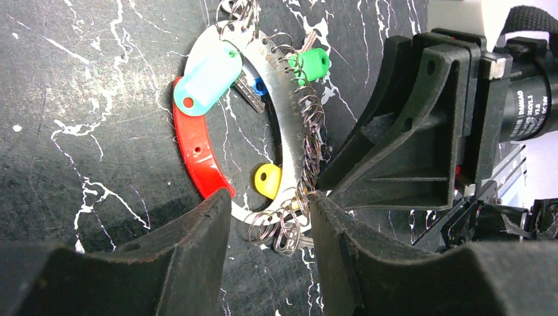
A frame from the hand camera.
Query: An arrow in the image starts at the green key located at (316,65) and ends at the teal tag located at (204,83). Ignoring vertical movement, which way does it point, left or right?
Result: Left.
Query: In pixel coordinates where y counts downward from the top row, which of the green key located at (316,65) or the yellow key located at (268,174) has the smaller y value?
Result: The green key.
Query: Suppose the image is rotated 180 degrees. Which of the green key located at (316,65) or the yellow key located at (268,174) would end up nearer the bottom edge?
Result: The green key.
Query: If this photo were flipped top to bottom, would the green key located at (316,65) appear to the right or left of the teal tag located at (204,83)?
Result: Right.
